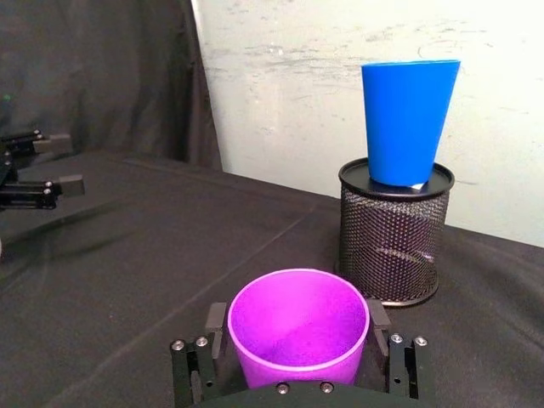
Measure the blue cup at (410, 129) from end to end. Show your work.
Actual size ~ 8.3 cm
Edge pixels: (410, 62), (410, 185)
Size in pixels = 185 - 62 = 123 px
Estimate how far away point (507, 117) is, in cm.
50.8
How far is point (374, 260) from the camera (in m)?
0.248
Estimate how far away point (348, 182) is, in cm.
24.8
